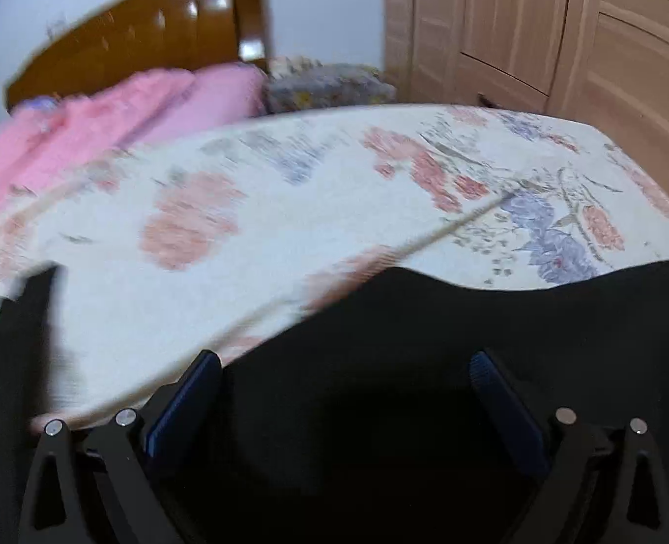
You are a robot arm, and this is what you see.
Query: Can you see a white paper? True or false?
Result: False.
Query: how far is the spot at (x=409, y=328) from the spot at (x=508, y=348) in real life
Use millimeters. Just the number.
Result: 45
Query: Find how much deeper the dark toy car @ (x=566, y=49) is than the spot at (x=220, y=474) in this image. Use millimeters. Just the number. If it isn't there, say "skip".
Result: skip
Query: the depth at the bare floral sheet @ (x=299, y=191), in millimeters? Just the number. If it isn't there, say "skip".
Result: 214
